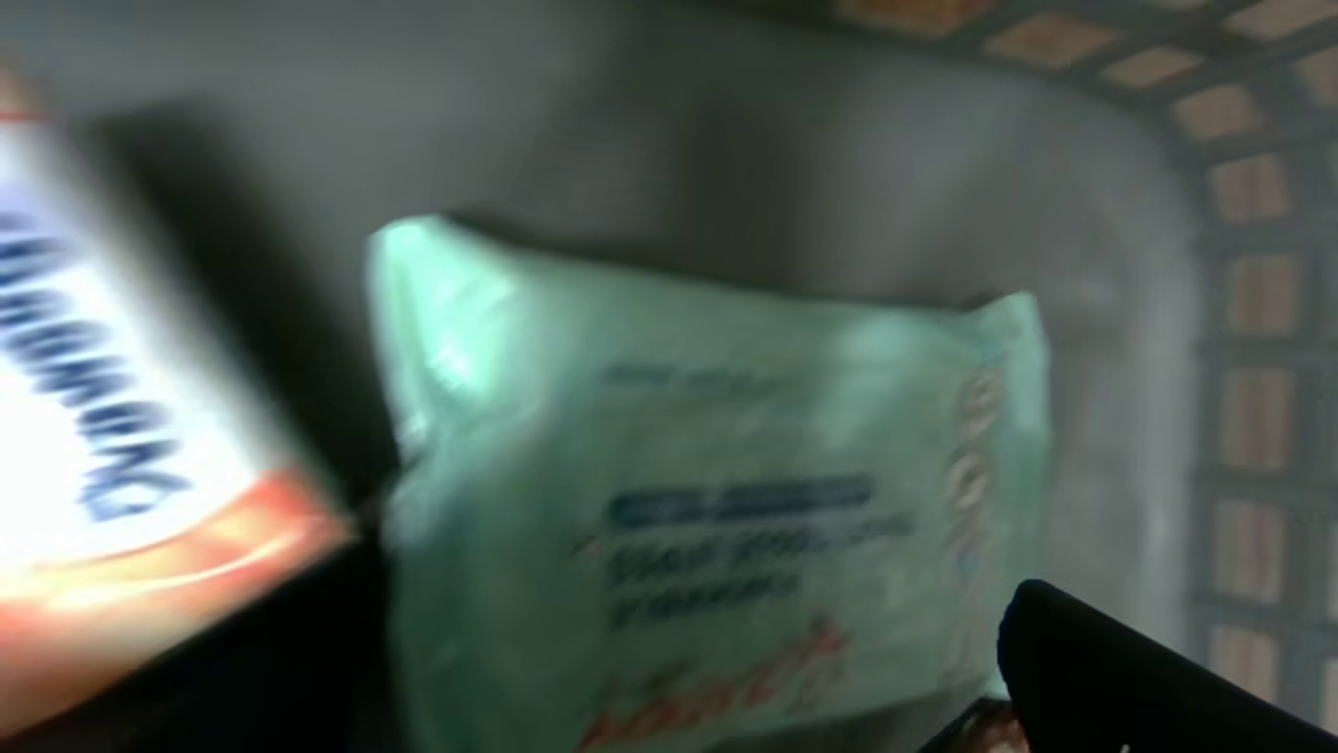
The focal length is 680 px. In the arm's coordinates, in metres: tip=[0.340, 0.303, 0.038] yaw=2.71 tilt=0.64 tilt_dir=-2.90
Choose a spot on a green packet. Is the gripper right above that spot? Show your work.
Green packet: at (713, 519)
Spot straight below the gripper: (663, 614)
Gap right in the image ≈ 0.009 m
Gap up in the image ≈ 0.013 m
Image right, in the arm's axes = (cos(yaw), sin(yaw)) = (cos(2.71), sin(2.71)) = (-0.908, 0.418)
Image up, in the arm's axes = (-sin(yaw), cos(yaw)) = (-0.418, -0.908)
Move = gap right · image right + gap up · image up = 0.009 · (-0.908, 0.418) + 0.013 · (-0.418, -0.908) = (-0.014, -0.008) m
New position = tip + move = (0.340, 0.303) + (-0.014, -0.008) = (0.326, 0.295) m
Distance to move = √((-0.014)² + (-0.008)²) = 0.016 m
Lined up (within 0.02 m)? 0.016 < 0.02, so yes
